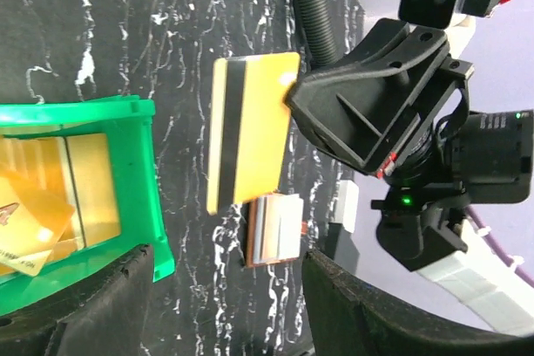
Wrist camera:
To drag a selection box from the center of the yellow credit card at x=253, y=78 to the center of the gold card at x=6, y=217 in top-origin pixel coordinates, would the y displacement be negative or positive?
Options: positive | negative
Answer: positive
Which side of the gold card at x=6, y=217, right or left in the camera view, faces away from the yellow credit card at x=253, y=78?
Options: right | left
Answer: left
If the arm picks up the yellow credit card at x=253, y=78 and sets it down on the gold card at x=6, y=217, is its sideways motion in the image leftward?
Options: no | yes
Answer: yes
